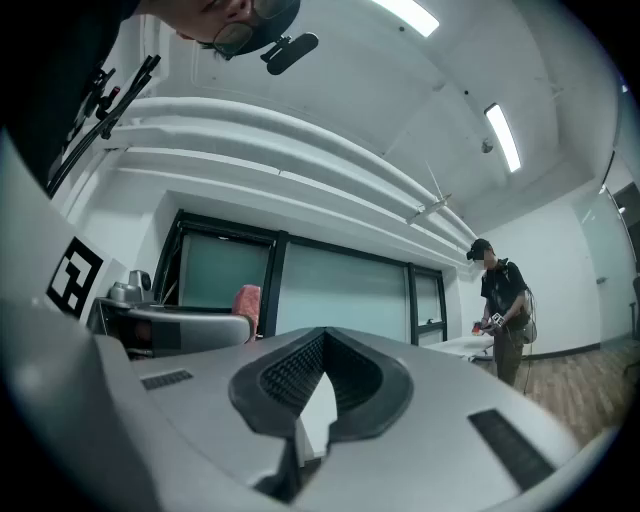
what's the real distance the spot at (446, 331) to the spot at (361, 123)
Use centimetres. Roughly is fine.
320 cm
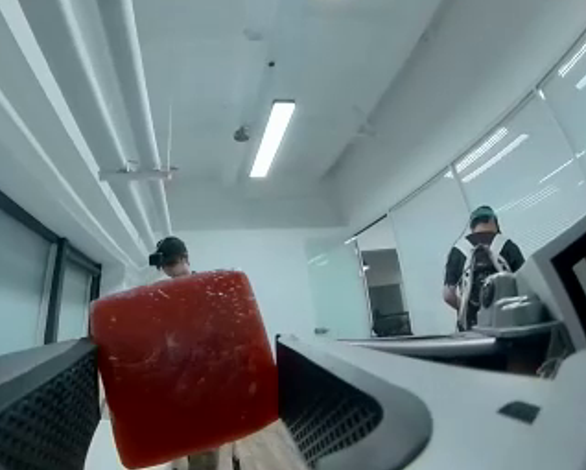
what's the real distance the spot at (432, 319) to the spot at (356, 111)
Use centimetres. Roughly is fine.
258 cm
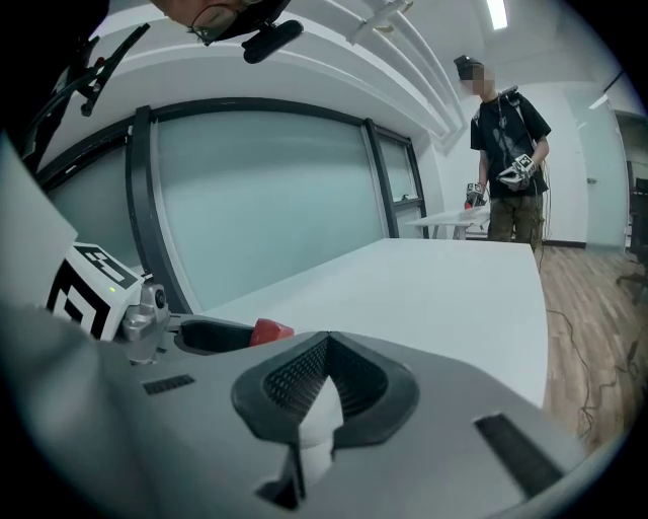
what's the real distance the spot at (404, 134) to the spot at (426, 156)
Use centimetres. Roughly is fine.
40 cm
